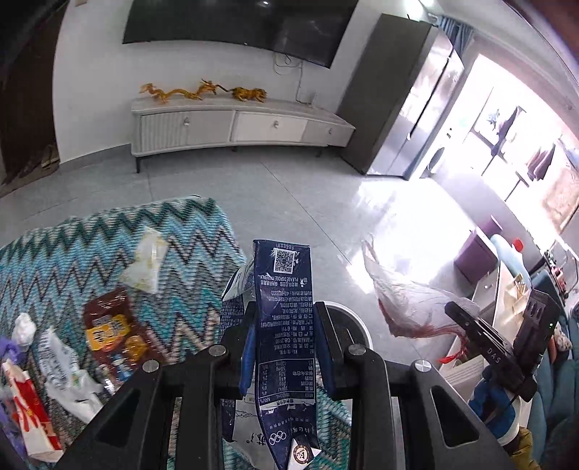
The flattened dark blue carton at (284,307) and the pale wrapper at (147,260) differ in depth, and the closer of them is the flattened dark blue carton.
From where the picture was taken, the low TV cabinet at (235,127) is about 1.24 meters away.
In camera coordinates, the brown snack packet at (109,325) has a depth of 0.19 meters.
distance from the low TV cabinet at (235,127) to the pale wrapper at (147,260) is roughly 1.29 meters
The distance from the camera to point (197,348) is 0.23 meters.
